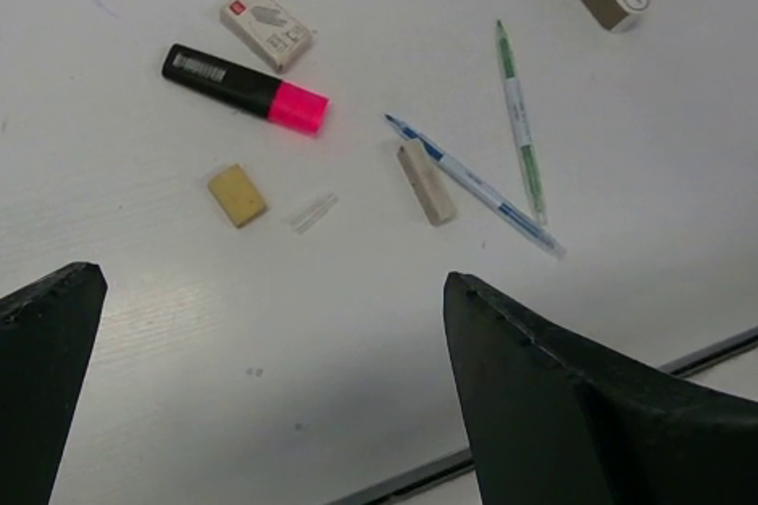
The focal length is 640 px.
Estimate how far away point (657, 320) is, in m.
0.408
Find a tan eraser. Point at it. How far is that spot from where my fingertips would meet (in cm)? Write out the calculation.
Where the fingertips would meet: at (269, 281), depth ≈ 14.9 cm
Tan eraser: at (236, 192), depth ≈ 38.1 cm
Forward = object depth - fingertip depth = 38.1 - 14.9 = 23.2 cm
Right of the fingertips ≈ -2.9 cm
Down from the fingertips ≈ -2.7 cm
Straight-line distance = √(forward² + right² + down²) = √(23.2² + (-2.9)² + (-2.7)²) = 23.5 cm
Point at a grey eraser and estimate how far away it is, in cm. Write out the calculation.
Location: (415, 160)
Edges: (407, 142), (447, 221)
Apparent size = √((447 - 407)² + (221 - 142)²) = 89 px
Real size ≈ 5.5 cm
Depth = focal length × real size / apparent size = 640 × 5.5 / 89 = 39.6 cm
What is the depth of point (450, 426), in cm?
37.8
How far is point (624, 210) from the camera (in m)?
0.423
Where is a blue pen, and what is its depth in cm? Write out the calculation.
Location: (458, 171)
Edges: (386, 115), (563, 255)
Apparent size = √((563 - 386)² + (255 - 115)²) = 226 px
Real size ≈ 14.7 cm
Depth = focal length × real size / apparent size = 640 × 14.7 / 226 = 41.6 cm
